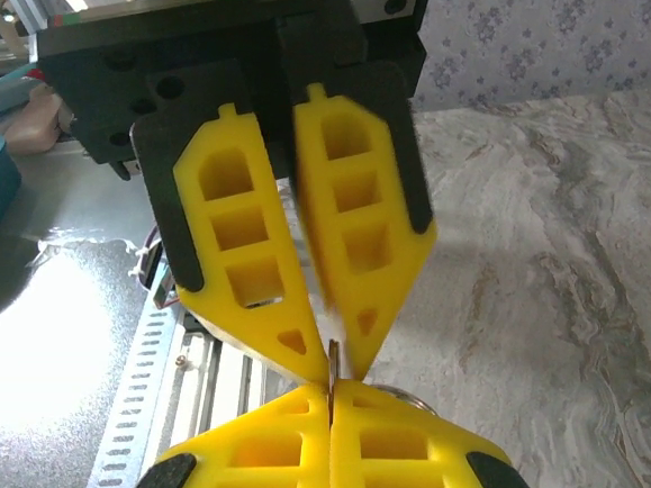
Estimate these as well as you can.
Estimate the distance between the camera and pixel (360, 464). Give it in cm. Leave out the unit. -> 6.2
Which one's further back, pixel (335, 419) or pixel (112, 270)? -> pixel (112, 270)
Now determine: pixel (343, 292) or pixel (476, 455), which is farther from the camera? -> pixel (343, 292)
How far does the camera sit from pixel (5, 48)? Give it in cm. Leave out the unit. -> 99.5
